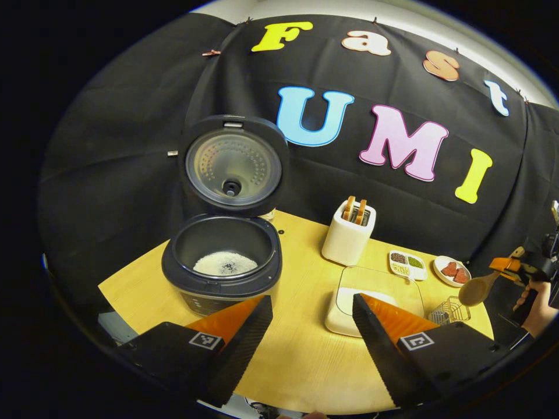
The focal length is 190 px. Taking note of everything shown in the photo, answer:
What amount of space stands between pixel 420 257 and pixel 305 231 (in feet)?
1.708

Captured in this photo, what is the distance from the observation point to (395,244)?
29.84 inches

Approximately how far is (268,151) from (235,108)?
0.646 meters

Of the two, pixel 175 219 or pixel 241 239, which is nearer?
pixel 241 239

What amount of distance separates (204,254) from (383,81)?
37.28 inches

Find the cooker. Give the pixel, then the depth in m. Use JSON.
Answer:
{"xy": [222, 265], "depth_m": 0.419}

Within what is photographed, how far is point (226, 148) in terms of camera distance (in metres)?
0.338

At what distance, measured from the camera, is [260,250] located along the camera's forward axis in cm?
41.5

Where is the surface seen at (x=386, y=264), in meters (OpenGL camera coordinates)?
(0.374, -0.226, -0.557)

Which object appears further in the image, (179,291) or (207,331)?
(179,291)

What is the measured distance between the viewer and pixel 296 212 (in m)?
0.878

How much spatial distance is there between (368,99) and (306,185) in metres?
0.516

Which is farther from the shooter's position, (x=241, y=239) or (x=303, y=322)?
(x=241, y=239)

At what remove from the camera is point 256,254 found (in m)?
0.433

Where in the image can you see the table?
(298, 361)

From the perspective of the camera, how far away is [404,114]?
0.529m

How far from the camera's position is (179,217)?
3.332 ft

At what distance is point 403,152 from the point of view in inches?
23.62

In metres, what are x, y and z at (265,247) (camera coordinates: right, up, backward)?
(-0.031, -0.091, -0.393)
